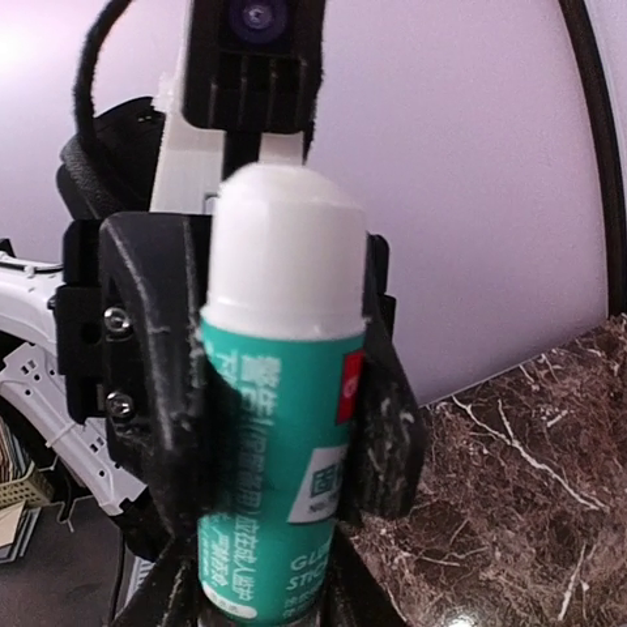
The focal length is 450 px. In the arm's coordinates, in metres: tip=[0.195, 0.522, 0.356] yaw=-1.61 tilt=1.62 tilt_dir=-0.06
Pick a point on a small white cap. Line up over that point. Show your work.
Small white cap: at (290, 238)
Where the gripper would land: (258, 541)
Gap right in the image ≈ 0.028 m
Gap up in the image ≈ -0.015 m (as if seen from straight overhead; perspective puts the point's pixel above the landing spot)
Image right, in the arm's axes = (cos(yaw), sin(yaw)) = (cos(-1.61), sin(-1.61)) = (-0.039, -0.999)
Image up, in the arm's axes = (-sin(yaw), cos(yaw)) = (0.999, -0.039)
Move = gap right × image right + gap up × image up = 0.028 × (-0.039, -0.999) + (-0.015) × (0.999, -0.039) = (-0.016, -0.027) m
Goal = tip + move = (0.195, 0.522) + (-0.016, -0.027) = (0.179, 0.495) m
Distance to move = √((-0.016)² + (-0.027)²) = 0.031 m
Lined up before the move (within 0.02 m)? 0.031 ≥ 0.02, so no
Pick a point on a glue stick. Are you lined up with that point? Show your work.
Glue stick: at (282, 314)
Where the gripper would land: (258, 541)
Gap right in the image ≈ 0.024 m
Gap up in the image ≈ -0.017 m (as if seen from straight overhead; perspective puts the point's pixel above the landing spot)
Image right, in the arm's axes = (cos(yaw), sin(yaw)) = (cos(-1.61), sin(-1.61)) = (-0.039, -0.999)
Image up, in the arm's axes = (-sin(yaw), cos(yaw)) = (0.999, -0.039)
Move = gap right × image right + gap up × image up = 0.024 × (-0.039, -0.999) + (-0.017) × (0.999, -0.039) = (-0.018, -0.023) m
Goal = tip + move = (0.195, 0.522) + (-0.018, -0.023) = (0.177, 0.499) m
Distance to move = √((-0.018)² + (-0.023)²) = 0.029 m
Lined up (within 0.02 m)? 0.029 ≥ 0.02, so no
